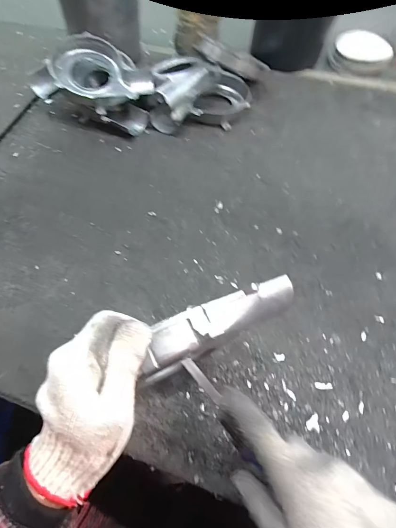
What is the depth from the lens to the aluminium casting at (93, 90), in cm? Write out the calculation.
Opposite edges: (33, 76), (149, 122)
Real span across the line of sight ≈ 24.8 cm
Span in pixels = √((149 − 33)² + (122 − 76)²) = 125 px
Focal length ≈ 310 px
Depth = focal length × real span / span in pixels = 310 × 24.8 / 125 = 61.5 cm
